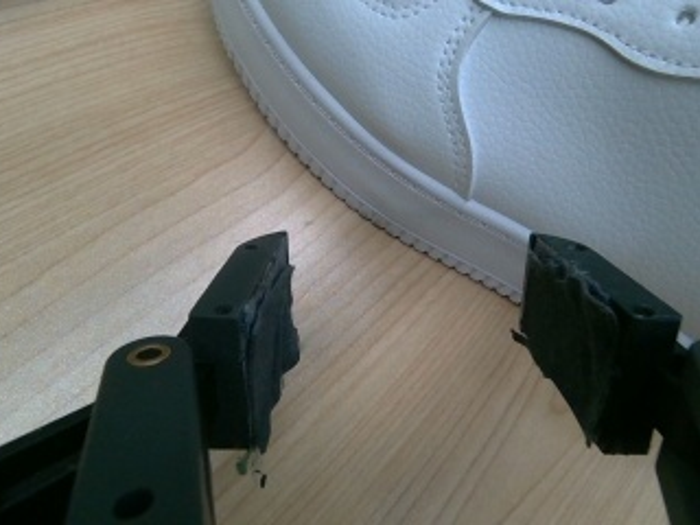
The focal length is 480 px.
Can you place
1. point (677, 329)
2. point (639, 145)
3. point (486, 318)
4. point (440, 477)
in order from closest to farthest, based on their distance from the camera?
1. point (677, 329)
2. point (639, 145)
3. point (440, 477)
4. point (486, 318)

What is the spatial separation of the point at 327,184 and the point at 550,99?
7.2 centimetres

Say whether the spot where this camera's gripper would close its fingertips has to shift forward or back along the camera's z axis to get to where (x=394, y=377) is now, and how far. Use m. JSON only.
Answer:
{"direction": "forward", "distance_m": 0.027}

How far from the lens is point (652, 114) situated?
10.2 cm

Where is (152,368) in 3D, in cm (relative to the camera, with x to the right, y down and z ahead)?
(-2.7, 1.4, 6.4)

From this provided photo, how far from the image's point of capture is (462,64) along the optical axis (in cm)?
11.7

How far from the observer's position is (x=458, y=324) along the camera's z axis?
149 millimetres

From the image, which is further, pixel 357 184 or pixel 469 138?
pixel 357 184

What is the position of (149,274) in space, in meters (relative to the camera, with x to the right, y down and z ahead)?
(-0.055, 0.003, 0.132)

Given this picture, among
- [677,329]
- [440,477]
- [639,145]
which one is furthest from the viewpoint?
[440,477]

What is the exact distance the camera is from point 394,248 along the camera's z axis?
0.15m

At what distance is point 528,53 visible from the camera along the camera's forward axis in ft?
0.36

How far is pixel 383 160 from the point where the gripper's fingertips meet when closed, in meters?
0.04

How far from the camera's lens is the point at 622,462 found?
0.14 m

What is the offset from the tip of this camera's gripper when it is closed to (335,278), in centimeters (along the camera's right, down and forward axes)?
(-1.7, 0.3, 3.4)

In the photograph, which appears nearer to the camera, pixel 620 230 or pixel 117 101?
pixel 620 230

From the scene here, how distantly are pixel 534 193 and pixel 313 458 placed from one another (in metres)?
0.09

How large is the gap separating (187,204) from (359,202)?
52 mm

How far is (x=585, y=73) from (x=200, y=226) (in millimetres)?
109

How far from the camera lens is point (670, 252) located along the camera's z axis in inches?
4.37

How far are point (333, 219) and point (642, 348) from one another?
100 millimetres

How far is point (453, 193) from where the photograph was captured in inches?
5.19

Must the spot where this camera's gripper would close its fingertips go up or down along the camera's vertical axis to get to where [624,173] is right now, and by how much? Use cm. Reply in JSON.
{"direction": "up", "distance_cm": 2.3}

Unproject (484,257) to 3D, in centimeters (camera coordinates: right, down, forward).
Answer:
(4.1, -0.2, 14.5)

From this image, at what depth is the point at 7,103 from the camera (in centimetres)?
14.1

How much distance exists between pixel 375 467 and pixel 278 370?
0.175ft
